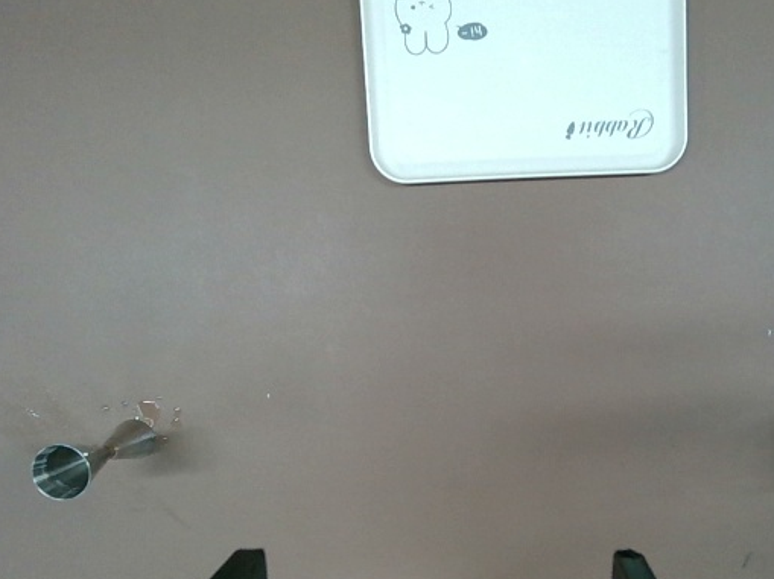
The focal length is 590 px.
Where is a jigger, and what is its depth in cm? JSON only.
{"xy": [64, 468], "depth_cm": 49.3}
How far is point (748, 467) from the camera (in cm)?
62.5
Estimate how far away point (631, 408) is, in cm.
61.1
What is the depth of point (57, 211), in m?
0.562
